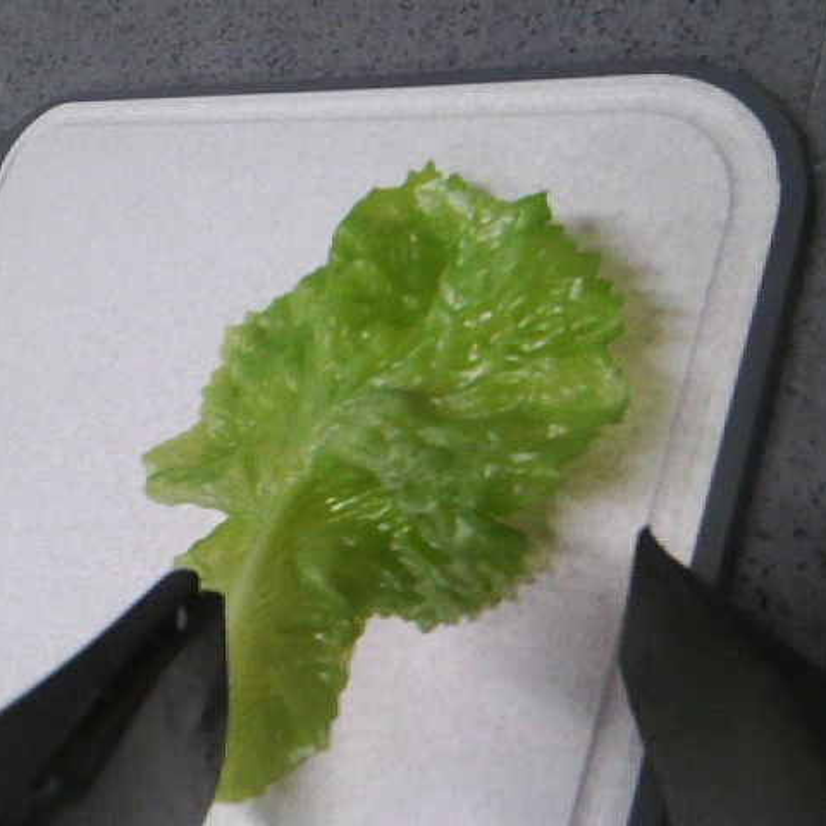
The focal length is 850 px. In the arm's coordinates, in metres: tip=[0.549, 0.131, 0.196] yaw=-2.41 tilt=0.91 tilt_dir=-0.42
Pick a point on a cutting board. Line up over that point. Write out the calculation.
Cutting board: pixel (141, 222)
Where the gripper would land: (583, 681)
Error right in the picture ≈ -0.136 m
Error up in the picture ≈ 0.158 m
Picture right, in the arm's axes = (cos(yaw), sin(yaw)) = (cos(-2.41), sin(-2.41)) = (-0.744, -0.668)
Picture up, in the arm's axes = (-sin(yaw), cos(yaw)) = (0.668, -0.744)
Move = error right × picture right + error up × picture up = -0.136 × (-0.744, -0.668) + 0.158 × (0.668, -0.744) = (0.207, -0.027) m
Goal = tip + move = (0.549, 0.131) + (0.207, -0.027) = (0.756, 0.104) m
Distance to move = √(0.207² + (-0.027)²) = 0.209 m
Lined up before the move (within 0.02 m)? 0.209 ≥ 0.02, so no
